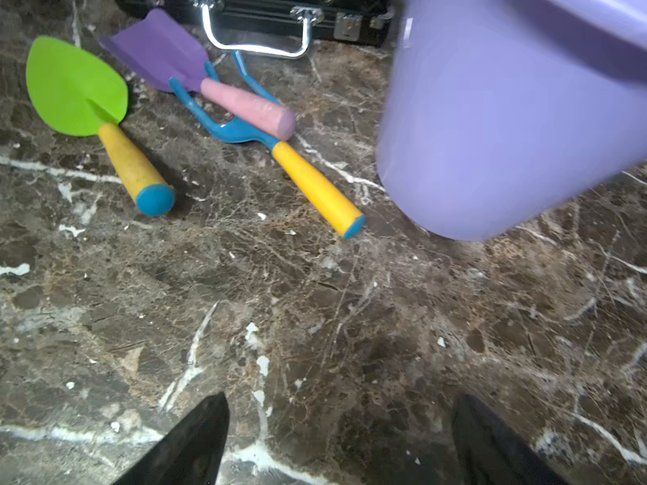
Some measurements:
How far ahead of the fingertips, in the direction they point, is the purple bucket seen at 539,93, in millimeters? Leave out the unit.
66
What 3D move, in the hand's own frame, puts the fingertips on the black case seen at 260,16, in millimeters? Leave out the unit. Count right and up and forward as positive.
-87, 169, 311
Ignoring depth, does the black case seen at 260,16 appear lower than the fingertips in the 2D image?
no
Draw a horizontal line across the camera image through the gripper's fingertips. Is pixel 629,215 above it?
yes
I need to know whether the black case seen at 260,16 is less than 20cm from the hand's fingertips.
no
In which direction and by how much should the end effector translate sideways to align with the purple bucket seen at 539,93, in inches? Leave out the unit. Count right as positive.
3
